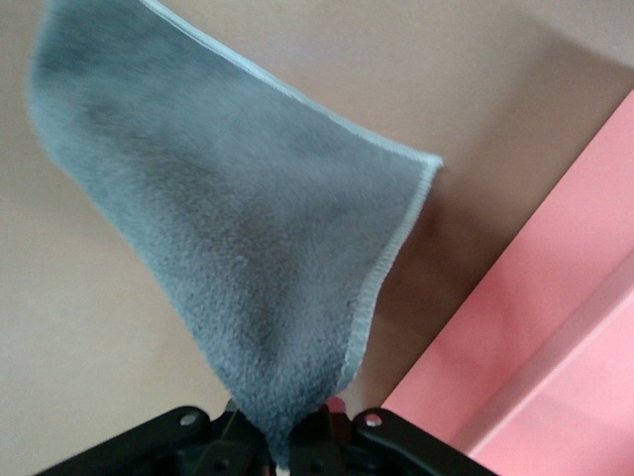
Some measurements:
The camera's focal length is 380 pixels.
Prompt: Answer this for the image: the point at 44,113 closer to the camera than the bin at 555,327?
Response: Nope

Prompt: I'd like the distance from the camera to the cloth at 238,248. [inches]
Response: 6.4

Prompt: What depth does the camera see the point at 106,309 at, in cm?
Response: 28.5

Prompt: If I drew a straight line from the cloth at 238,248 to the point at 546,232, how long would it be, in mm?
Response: 162

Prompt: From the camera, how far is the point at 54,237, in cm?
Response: 26.4

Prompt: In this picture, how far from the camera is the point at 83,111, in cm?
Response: 20.9

